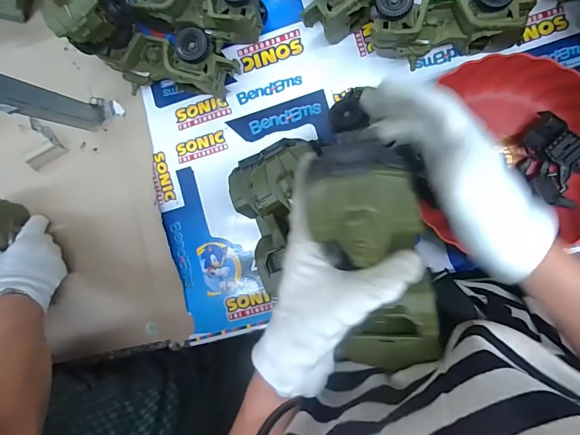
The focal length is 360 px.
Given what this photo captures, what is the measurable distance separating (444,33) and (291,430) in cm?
45.1

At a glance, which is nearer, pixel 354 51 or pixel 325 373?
pixel 325 373

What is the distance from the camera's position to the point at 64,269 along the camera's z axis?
571 mm

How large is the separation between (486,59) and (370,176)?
31.4 centimetres

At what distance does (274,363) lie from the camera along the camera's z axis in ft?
0.904

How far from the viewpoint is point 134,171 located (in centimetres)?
57.3

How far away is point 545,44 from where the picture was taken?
0.442 metres

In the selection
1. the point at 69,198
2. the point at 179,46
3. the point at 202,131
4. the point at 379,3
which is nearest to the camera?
the point at 379,3

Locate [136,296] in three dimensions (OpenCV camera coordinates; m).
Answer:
(-0.236, 0.121, 0.587)

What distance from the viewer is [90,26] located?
428 mm

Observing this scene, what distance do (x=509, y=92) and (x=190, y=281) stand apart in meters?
0.516

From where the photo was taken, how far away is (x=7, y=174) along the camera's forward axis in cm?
60.2

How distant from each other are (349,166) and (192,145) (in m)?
0.365

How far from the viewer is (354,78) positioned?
502mm

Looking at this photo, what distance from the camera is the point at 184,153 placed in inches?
21.65

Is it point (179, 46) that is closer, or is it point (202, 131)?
point (179, 46)

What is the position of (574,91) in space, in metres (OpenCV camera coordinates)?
(0.341, -0.151, 0.414)

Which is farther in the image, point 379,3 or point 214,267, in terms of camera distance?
point 214,267

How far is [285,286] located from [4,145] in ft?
1.882

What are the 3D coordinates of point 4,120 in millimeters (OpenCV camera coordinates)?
(-446, -153, 581)

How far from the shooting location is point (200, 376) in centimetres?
66.0

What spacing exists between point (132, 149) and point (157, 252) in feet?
0.537

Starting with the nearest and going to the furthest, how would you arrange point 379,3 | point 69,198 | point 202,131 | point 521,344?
point 521,344 < point 379,3 < point 202,131 < point 69,198
